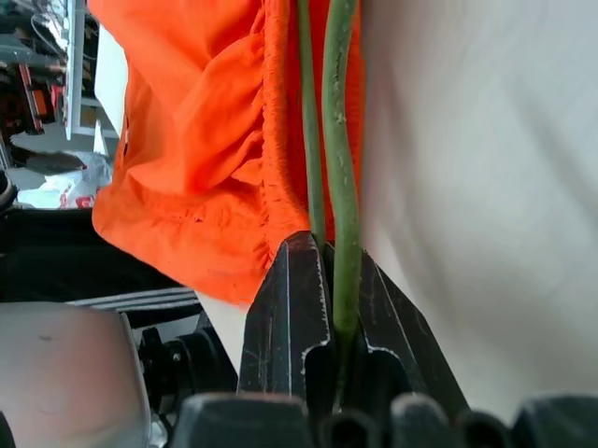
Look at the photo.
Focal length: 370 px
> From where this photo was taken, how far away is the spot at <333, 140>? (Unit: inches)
2.9in.
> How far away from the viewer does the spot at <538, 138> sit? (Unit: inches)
3.4in.
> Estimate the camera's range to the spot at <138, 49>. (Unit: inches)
7.6in.
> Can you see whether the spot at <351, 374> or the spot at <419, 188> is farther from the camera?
The spot at <419, 188>.
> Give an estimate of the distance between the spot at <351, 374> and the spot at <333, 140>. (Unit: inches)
1.7in.
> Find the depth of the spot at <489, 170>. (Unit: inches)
3.8in.
